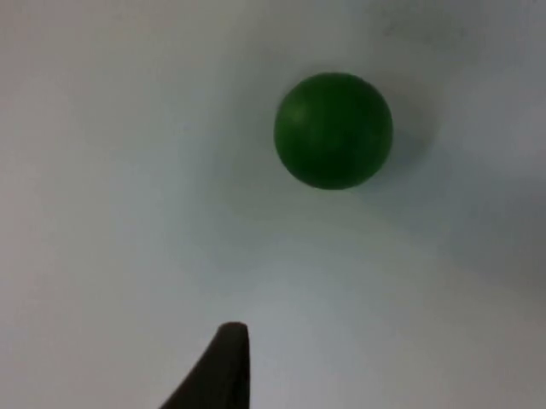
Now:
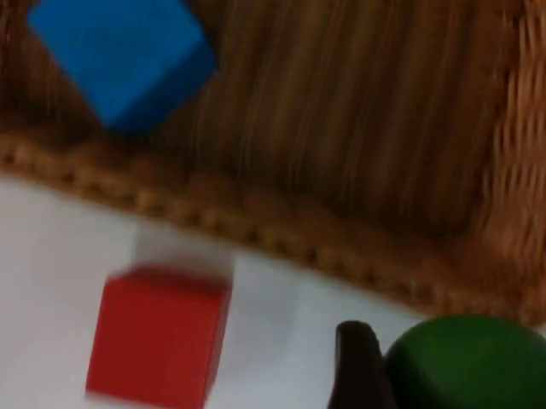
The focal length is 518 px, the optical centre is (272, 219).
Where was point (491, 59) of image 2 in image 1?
out of view
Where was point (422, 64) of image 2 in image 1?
out of view
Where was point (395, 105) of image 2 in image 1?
out of view
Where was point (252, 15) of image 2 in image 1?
out of view
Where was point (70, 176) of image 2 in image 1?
out of view
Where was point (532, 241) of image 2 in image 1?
out of view
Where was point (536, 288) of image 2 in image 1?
out of view
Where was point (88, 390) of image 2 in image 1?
out of view
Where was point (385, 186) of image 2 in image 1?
out of view
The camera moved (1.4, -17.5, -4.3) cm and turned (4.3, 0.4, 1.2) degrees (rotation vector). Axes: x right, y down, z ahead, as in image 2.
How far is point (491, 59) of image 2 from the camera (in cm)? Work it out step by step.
Match in image 1: out of view, so can't triangulate
Depth ~ 25.1 cm
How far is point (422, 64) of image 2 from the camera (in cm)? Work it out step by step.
Match in image 1: out of view, so can't triangulate
Depth ~ 25.1 cm
